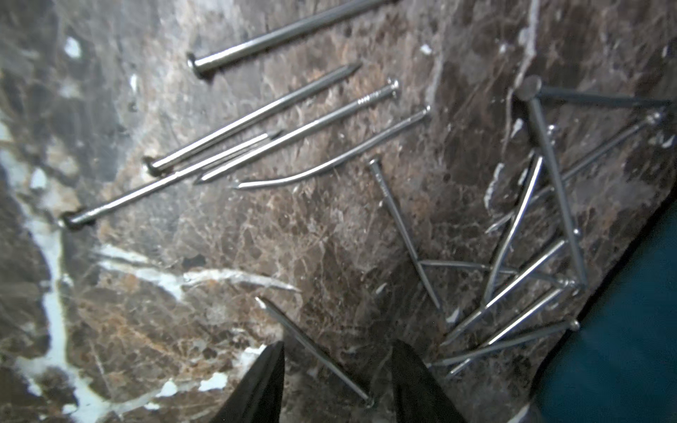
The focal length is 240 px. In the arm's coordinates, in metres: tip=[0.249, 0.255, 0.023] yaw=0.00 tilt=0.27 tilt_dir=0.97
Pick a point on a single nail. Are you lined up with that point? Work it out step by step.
Single nail: at (315, 349)
Spot straight below the gripper: (333, 332)
Error right in the picture ≈ -0.008 m
Error up in the picture ≈ -0.007 m
Picture right, in the arm's axes = (cos(yaw), sin(yaw)) = (cos(0.00), sin(0.00)) = (1.000, 0.000)
Picture up, in the arm's axes = (-sin(yaw), cos(yaw)) = (0.000, 1.000)
Move = error right × picture right + error up × picture up = -0.008 × (1.000, 0.000) + (-0.007) × (0.000, 1.000) = (-0.008, -0.007) m
Goal = tip + move = (0.249, 0.255) + (-0.008, -0.007) = (0.241, 0.248) m
Distance to move = √((-0.008)² + (-0.007)²) = 0.011 m
Lined up (within 0.02 m)? 0.011 < 0.02, so yes
